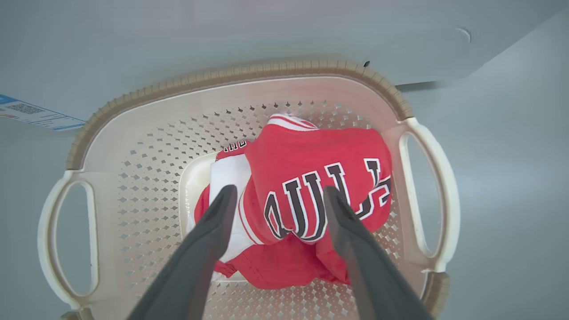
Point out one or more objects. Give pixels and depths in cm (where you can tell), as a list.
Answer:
- blue label [31, 113]
- cream basket [146, 133]: 20.8 cm
- red jersey [311, 178]

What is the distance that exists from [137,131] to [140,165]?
4.5 cm

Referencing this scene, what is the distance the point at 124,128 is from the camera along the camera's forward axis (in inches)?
7.36

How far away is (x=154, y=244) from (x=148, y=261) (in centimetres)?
1.9

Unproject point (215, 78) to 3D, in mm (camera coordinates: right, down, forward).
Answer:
(-54, -72, 169)

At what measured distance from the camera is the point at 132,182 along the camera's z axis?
0.222 m

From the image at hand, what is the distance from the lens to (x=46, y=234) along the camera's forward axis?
0.474ft

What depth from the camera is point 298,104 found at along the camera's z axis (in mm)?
203

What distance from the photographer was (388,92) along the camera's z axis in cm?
15.9

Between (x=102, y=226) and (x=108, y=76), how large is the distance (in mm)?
136

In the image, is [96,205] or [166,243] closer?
[96,205]

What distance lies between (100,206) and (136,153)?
59 mm

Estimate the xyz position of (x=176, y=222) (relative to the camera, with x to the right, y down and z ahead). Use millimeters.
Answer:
(-136, 65, 271)

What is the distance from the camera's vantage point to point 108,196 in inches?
7.69

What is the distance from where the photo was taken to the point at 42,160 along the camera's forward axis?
1.024ft

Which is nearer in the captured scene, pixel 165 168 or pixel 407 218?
pixel 407 218

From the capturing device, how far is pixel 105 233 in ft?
0.614
